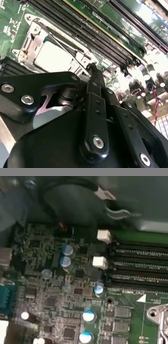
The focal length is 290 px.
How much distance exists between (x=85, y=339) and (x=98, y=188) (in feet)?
0.33

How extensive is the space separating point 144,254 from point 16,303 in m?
0.10

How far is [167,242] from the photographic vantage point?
0.22 m

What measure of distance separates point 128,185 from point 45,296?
0.10 meters

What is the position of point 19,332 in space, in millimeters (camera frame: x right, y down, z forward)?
(-45, 51, 209)

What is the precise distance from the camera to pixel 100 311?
0.21 m

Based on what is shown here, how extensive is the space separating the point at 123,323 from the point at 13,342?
7.5cm

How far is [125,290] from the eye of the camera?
0.688ft

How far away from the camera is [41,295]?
22.1 centimetres

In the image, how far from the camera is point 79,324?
207 millimetres

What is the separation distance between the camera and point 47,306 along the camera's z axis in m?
0.22

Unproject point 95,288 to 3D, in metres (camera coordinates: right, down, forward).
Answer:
(0.008, 0.020, 0.206)

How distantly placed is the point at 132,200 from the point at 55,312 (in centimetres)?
9.7

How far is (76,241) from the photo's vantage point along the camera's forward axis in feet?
0.76

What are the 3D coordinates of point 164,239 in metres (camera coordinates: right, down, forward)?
(0.062, -0.016, 0.218)

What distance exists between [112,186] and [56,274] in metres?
0.08

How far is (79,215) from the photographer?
216 millimetres

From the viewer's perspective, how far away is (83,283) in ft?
0.71
